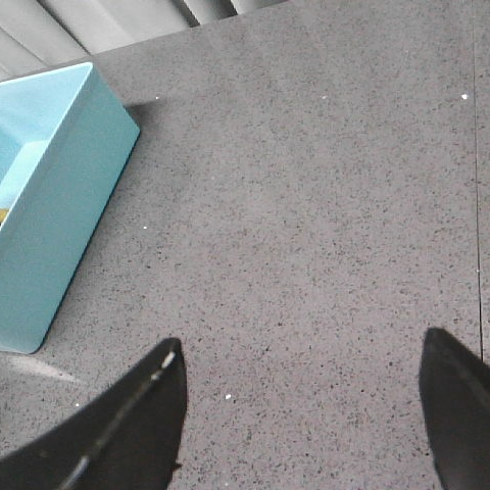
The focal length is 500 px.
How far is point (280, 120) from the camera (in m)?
0.55
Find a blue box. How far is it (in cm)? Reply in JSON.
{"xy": [56, 137], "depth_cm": 51.8}
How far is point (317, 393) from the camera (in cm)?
37.5
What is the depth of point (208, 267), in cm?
48.2
